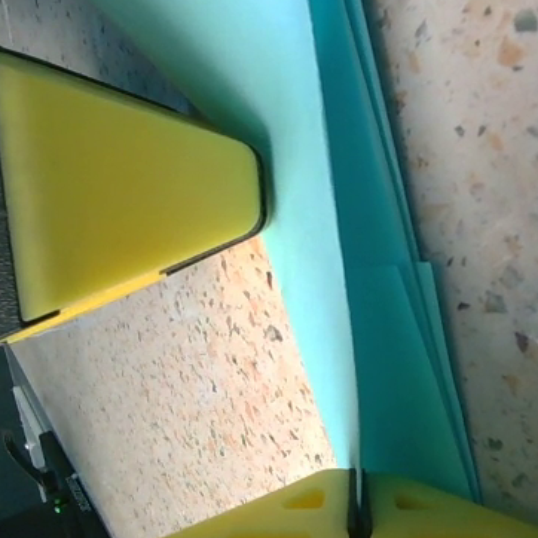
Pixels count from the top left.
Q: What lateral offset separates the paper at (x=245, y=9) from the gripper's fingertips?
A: 1.7cm left
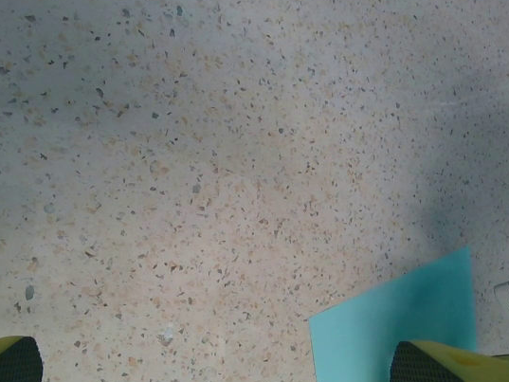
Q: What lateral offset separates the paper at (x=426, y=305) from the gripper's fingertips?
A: 16.2cm right
